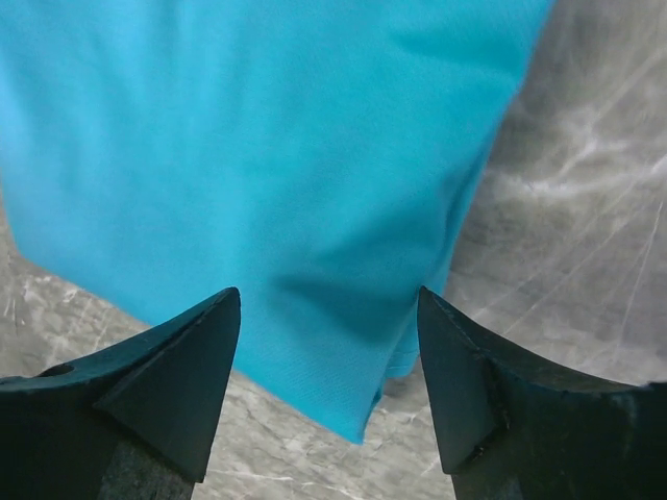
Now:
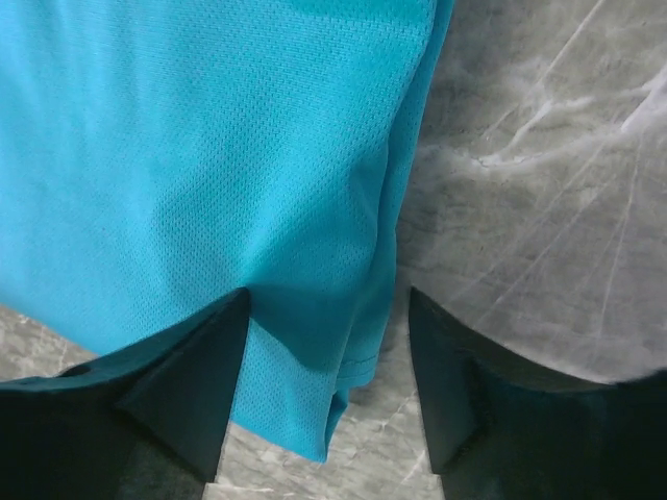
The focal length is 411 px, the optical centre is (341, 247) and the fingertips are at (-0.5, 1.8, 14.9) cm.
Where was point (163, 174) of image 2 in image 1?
[255, 173]
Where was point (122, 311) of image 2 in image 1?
[194, 291]
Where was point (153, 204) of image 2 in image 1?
[241, 199]
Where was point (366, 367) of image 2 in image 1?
[409, 359]
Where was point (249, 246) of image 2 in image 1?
[325, 243]
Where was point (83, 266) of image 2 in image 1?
[164, 248]
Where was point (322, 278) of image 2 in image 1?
[390, 277]
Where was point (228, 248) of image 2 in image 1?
[304, 244]
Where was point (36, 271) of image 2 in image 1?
[118, 250]
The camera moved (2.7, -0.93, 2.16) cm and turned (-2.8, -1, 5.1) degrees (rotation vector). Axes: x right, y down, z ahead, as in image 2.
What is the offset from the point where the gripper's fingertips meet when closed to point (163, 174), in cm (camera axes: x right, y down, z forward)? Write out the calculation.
Match in image 1: (255, 173)
Lens distortion: small
Corrected for the turn = (255, 173) rotated by (2.8, 1, -5.1) degrees = (255, 160)
Disparity in x = 255 − 163 = 92 px
Pixels from centre = 255 − 341 = -86 px
Depth = (focal length × move right − pixels from centre × move ahead) / disparity = (411 × 2.7 − (-86) × 2.16) / 92 = (1109.7 − (-185.76)) / 92 = 1295.46 / 92 = 14.1 cm
Right of the camera = (x − centre x) × depth / focal length = (163 − 341) × 14.1 / 411 = -6.1 cm
Down from the camera = (y − centre y) × depth / focal length = (174 − 247) × 14.1 / 411 = -2.5 cm
From the fingertips = (right, down, depth) − fingertips = (-6.1, -2.5, 14.1) − (-0.5, 1.8, 14.9) = (-5.6, -4.3, -0.8) cm
Between the fingers? no
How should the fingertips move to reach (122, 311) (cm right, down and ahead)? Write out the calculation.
Match in image 1: (194, 291)
Lens distortion: small
Corrected for the turn = (194, 291) rotated by (2.8, 1, -5.1) degrees = (206, 283)
Disparity in x = 206 − 122 = 84 px
Pixels from centre = 206 − 341 = -135 px
Depth = (focal length × move right − pixels from centre × move ahead) / disparity = (411 × 2.7 − (-135) × 2.16) / 84 = (1109.7 − (-291.6)) / 84 = 1401.3 / 84 = 16.7 cm
Right of the camera = (x − centre x) × depth / focal length = (122 − 341) × 16.7 / 411 = -8.9 cm
Down from the camera = (y − centre y) × depth / focal length = (311 − 247) × 16.7 / 411 = 2.6 cm
From the fingertips = (right, down, depth) − fingertips = (-8.9, 2.6, 16.7) − (-0.5, 1.8, 14.9) = (-8.4, 0.8, 1.8) cm
Between the fingers? no
